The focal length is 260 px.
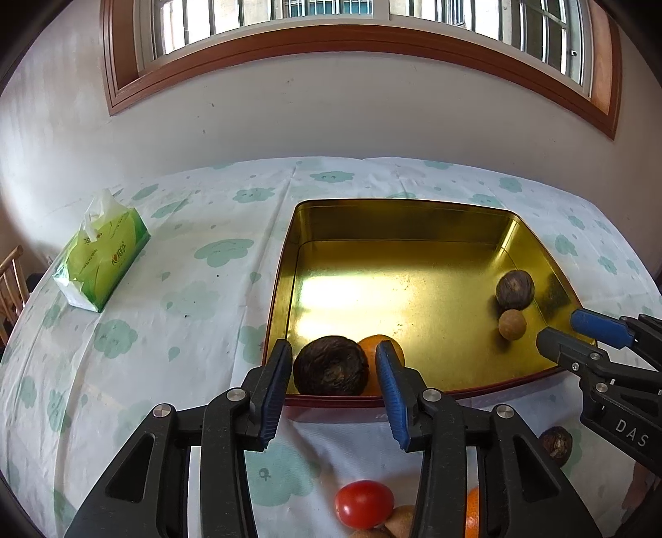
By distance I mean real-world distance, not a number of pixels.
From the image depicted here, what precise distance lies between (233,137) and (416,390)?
643 millimetres

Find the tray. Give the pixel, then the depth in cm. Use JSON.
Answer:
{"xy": [404, 214], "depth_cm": 23.6}

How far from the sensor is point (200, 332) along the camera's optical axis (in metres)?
0.188

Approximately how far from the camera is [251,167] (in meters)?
0.415

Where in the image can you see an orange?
(370, 350)

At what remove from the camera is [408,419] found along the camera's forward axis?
6.6cm

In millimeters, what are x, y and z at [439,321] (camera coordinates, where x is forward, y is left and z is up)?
(192, -86, -33)

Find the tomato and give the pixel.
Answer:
(363, 503)

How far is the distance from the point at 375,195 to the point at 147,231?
0.322 m

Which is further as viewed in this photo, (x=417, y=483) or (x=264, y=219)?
(x=264, y=219)

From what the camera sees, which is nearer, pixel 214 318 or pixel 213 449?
pixel 213 449

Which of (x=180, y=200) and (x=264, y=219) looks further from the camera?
(x=180, y=200)

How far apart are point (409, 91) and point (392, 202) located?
1.315ft

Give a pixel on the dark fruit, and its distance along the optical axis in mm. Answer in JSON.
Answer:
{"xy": [331, 366], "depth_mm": 117}

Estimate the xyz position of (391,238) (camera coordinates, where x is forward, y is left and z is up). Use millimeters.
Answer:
(257, -61, 43)

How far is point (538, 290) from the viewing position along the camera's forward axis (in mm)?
190

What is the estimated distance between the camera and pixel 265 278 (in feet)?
0.748

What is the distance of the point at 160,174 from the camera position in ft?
1.898

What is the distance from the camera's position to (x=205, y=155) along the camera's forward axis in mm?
547

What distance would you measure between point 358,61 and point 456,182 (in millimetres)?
328

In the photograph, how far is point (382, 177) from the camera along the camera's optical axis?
1.211ft
